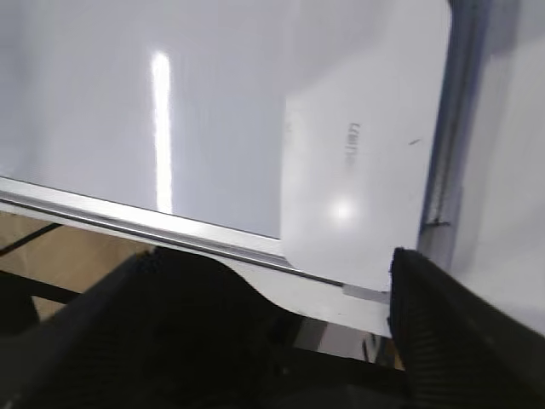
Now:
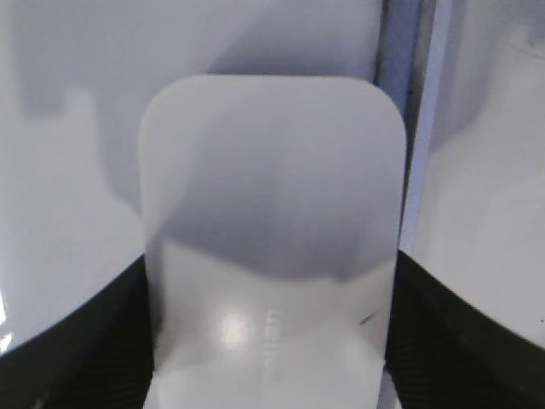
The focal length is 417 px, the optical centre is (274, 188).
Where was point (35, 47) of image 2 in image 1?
out of view
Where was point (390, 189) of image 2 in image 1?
[442, 52]
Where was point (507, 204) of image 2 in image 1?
out of view
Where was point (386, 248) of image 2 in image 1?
[434, 93]
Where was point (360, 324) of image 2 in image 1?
[410, 143]
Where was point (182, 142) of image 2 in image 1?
[318, 17]
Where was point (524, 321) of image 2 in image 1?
out of view
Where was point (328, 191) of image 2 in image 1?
[400, 51]
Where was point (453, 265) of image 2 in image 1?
[518, 164]
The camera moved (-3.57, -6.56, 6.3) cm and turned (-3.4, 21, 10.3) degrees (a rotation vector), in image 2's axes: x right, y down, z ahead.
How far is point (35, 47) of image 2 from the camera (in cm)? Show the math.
Match in image 1: out of view, so can't triangulate
Depth by eye ≈ 11.3 cm
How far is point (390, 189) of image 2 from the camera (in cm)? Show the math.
Match in image 1: (442, 52)
Lens distortion: small
Corrected for the turn = (442, 52) rotated by (3.4, -21, -10.3) degrees = (256, 20)
Parallax in y = 20 − 189 = -169 px
Pixels from centre = 20 − 188 = -168 px
Depth = (focal length × move down − pixels from centre × move ahead) ÷ parallax = (417 × (-6.56) − (-168) × 6.3) ÷ (-169) = (-2735.52 − (-1058.4)) ÷ (-169) = -1677.12 ÷ (-169) = 9.9 cm
